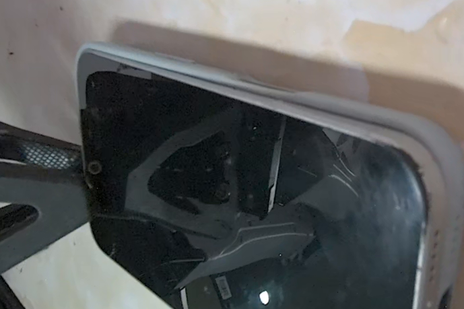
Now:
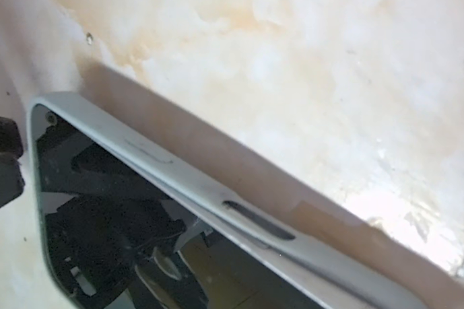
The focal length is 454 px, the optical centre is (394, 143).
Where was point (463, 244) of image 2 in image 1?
out of view
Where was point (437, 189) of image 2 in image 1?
out of view
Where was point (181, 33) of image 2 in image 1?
out of view
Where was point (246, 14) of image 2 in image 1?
out of view
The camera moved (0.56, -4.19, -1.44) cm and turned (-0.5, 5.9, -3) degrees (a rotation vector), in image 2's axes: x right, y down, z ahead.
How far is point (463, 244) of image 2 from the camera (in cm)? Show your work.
In image 1: out of view, so can't triangulate
Depth by eye ≈ 9.7 cm
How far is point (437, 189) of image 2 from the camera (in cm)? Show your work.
In image 1: out of view, so can't triangulate
Depth by eye ≈ 9.8 cm
